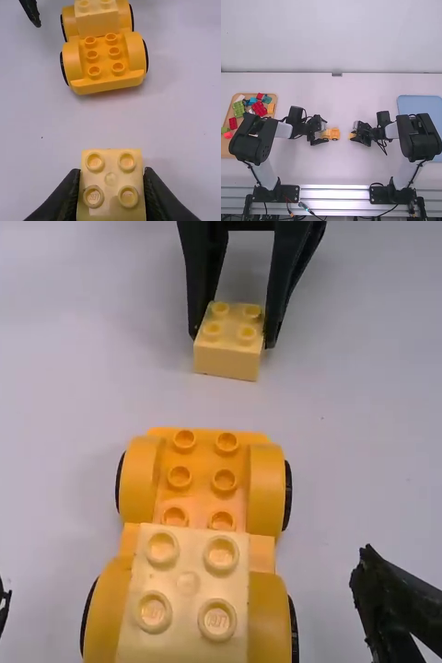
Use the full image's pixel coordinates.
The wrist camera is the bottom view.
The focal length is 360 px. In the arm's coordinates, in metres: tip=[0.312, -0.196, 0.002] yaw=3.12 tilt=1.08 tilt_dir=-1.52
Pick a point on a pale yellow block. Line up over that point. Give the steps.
Pale yellow block: pixel (188, 585)
Going straight down, the gripper lands at: (174, 578)
Offset right in the picture ≈ 0.004 m
Offset up in the picture ≈ -0.002 m
Picture right, in the arm's axes = (cos(yaw), sin(yaw)) = (cos(3.12), sin(3.12)) = (-1.000, 0.022)
Picture up, in the arm's axes = (-sin(yaw), cos(yaw)) = (-0.022, -1.000)
Move = offset right × picture right + offset up × picture up = 0.004 × (-1.000, 0.022) + (-0.002) × (-0.022, -1.000) = (-0.004, 0.002) m
New position = tip + move = (0.312, -0.196) + (-0.004, 0.002) = (0.308, -0.194) m
Length of the move = √((-0.004)² + 0.002²) = 0.004 m
Lined up already (within 0.02 m)? 0.004 < 0.02, so yes
